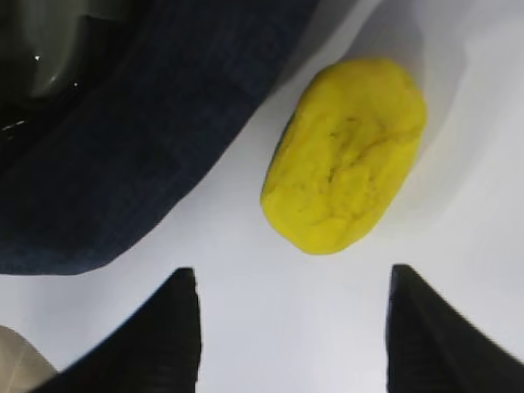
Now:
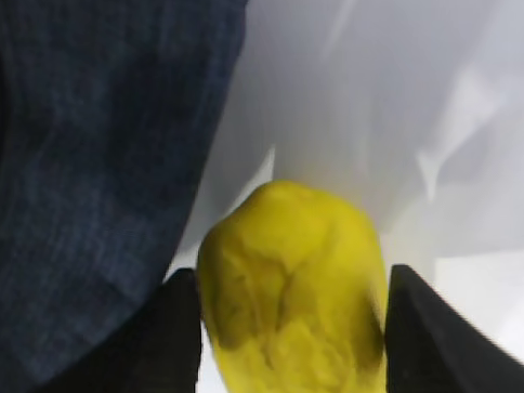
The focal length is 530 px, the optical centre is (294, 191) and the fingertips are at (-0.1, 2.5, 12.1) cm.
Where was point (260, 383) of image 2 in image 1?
[315, 186]
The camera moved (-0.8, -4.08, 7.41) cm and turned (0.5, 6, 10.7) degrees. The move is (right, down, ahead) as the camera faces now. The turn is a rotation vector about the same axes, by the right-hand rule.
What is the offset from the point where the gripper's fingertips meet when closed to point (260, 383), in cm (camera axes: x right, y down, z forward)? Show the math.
Match in image 1: (315, 186)
Lens distortion: small
Corrected for the turn = (315, 186) rotated by (-0.5, -6, -10.7) degrees = (259, 192)
Shift in y = 192 - 383 = -191 px
Pixels from centre = 192 - 191 = 1 px
Depth = (focal length · move down - pixels from centre · move ahead) / shift = (530 · (-4.08) - 1 · 7.41) / (-191) = (-2162.4 - 7.41) / (-191) = -2169.81 / (-191) = 11.4 cm
Right of the camera = (x - centre x) · depth / focal length = (260 - 294) · 11.4 / 530 = -0.7 cm
Down from the camera = (y - centre y) · depth / focal length = (383 - 191) · 11.4 / 530 = 4.1 cm
Offset = (right, down, depth) - fingertips = (-0.7, 4.1, 11.4) - (-0.1, 2.5, 12.1) = (-0.6, 1.6, -0.7) cm
Would closing now pinch that exact spot? maybe
